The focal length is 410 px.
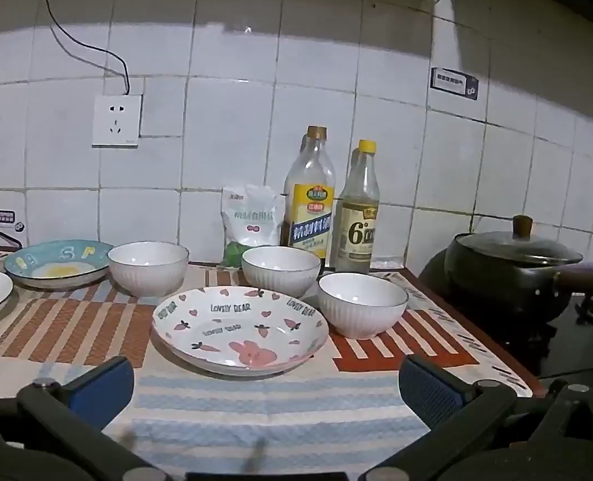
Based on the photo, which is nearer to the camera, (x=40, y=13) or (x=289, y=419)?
(x=289, y=419)

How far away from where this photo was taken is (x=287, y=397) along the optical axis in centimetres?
37.5

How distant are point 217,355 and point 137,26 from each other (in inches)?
22.72

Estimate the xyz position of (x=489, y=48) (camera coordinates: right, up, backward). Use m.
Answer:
(0.427, 0.424, -0.761)

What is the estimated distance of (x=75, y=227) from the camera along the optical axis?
27.16 inches

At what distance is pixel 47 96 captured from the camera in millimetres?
616

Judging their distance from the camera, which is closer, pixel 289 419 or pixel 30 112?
pixel 289 419

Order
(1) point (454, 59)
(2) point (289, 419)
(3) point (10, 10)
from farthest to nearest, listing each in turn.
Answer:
(1) point (454, 59), (3) point (10, 10), (2) point (289, 419)

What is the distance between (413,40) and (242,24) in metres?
0.332

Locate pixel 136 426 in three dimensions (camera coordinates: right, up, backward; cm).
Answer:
(-13.8, -16.1, -31.2)

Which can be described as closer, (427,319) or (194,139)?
(427,319)

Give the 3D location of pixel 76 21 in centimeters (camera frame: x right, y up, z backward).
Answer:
(-38.6, 40.7, -59.0)

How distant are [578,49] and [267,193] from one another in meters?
0.911

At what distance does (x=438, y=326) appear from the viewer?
577mm

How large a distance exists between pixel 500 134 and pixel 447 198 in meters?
0.202

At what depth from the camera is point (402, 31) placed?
718 millimetres

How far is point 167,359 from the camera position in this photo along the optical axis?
41.2 cm

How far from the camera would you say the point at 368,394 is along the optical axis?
1.286 feet

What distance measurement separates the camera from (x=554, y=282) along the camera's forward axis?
1.800 ft

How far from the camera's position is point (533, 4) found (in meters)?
0.754

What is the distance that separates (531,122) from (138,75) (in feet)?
2.770

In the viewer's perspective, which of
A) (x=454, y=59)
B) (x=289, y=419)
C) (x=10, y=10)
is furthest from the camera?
(x=454, y=59)

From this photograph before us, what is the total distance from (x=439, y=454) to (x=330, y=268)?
73.1 centimetres
